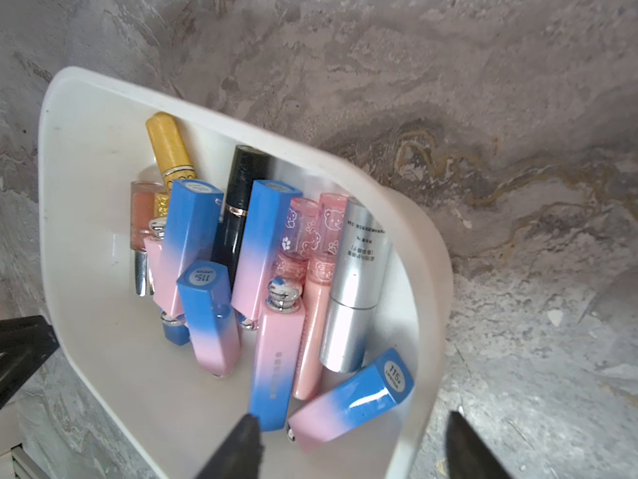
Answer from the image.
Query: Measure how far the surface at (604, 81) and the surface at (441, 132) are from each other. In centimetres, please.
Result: 5.8 centimetres
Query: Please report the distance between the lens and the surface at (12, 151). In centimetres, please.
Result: 45.4 centimetres
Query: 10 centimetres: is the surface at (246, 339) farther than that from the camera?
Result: yes
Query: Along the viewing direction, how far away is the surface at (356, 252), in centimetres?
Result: 14.0 centimetres
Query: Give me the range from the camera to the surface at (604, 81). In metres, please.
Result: 0.103 metres
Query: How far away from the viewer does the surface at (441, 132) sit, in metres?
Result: 0.138 metres
